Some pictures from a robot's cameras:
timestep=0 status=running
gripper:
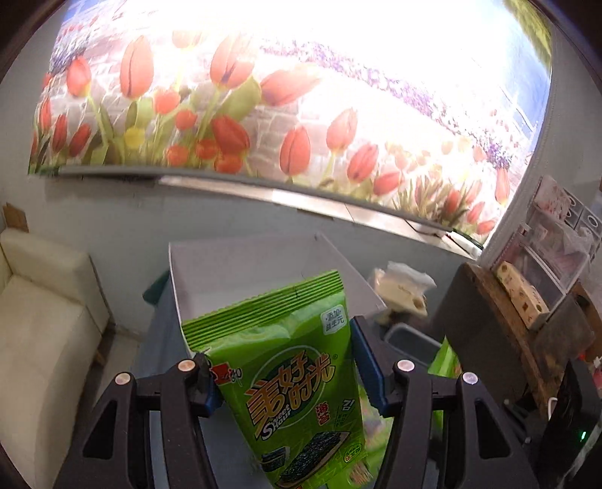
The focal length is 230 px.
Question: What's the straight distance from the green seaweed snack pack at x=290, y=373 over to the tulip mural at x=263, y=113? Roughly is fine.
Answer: about 415 mm

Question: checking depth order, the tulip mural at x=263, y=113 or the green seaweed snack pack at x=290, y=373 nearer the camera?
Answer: the green seaweed snack pack

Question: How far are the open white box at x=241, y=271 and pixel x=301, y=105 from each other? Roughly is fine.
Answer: about 330 mm

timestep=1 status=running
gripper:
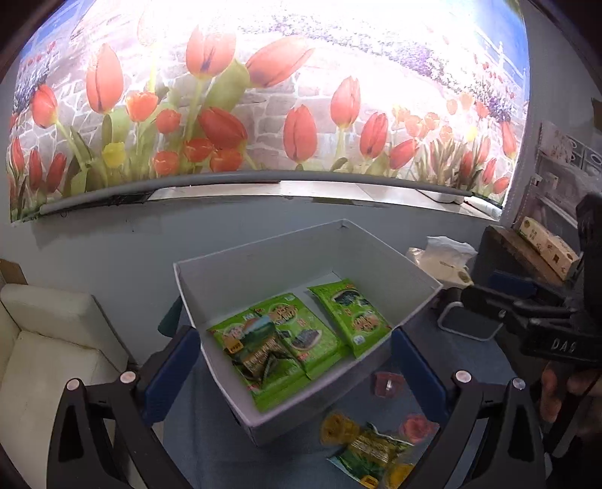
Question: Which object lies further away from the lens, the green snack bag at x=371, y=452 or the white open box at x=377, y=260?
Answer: the white open box

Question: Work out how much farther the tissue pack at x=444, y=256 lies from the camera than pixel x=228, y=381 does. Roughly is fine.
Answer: about 114 mm

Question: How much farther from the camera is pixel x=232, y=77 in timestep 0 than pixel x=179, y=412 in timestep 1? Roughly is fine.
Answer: 90 mm

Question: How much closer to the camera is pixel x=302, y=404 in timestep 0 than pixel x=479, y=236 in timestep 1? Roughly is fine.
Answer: 503 mm

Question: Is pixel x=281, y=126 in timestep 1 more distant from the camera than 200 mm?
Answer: yes

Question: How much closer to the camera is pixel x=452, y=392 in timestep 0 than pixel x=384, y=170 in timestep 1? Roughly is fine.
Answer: 369 mm

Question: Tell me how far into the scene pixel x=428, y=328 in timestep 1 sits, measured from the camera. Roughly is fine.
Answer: about 357 mm

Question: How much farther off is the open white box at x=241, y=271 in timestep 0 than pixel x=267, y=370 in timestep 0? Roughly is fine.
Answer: about 331 mm

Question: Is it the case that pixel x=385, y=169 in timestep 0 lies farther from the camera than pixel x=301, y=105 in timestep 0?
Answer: yes

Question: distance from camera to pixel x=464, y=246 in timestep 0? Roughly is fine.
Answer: about 690 mm

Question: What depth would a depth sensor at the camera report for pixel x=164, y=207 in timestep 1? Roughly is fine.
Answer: about 400 mm

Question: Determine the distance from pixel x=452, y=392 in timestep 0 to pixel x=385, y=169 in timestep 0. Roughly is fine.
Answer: about 492 mm

